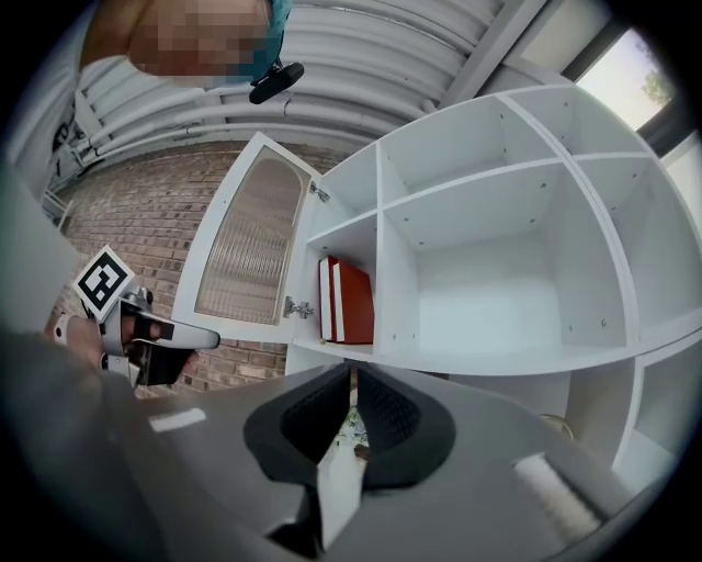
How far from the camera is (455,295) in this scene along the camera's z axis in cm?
41.9

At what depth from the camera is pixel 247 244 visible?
0.388 meters

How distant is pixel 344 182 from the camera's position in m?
0.641

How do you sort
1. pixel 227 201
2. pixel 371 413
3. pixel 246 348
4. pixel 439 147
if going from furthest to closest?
pixel 246 348 > pixel 439 147 > pixel 227 201 > pixel 371 413

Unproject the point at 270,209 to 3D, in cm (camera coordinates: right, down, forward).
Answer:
(-24.1, -20.6, 44.7)

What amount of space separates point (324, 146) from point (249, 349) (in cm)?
139.2

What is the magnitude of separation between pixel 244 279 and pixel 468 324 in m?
0.592

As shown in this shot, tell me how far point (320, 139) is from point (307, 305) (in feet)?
4.079

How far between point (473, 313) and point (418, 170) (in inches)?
20.82

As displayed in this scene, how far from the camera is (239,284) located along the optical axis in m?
0.362

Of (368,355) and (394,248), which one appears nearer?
(368,355)

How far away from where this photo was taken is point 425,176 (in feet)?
1.822

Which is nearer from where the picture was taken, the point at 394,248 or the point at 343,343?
the point at 394,248

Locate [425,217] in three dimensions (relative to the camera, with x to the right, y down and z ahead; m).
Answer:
(0.174, -0.141, 0.358)

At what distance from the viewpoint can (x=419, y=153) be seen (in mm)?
468

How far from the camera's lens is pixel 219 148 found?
2.828ft

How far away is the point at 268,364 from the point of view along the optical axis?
612mm

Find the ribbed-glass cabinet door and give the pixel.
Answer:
(250,244)
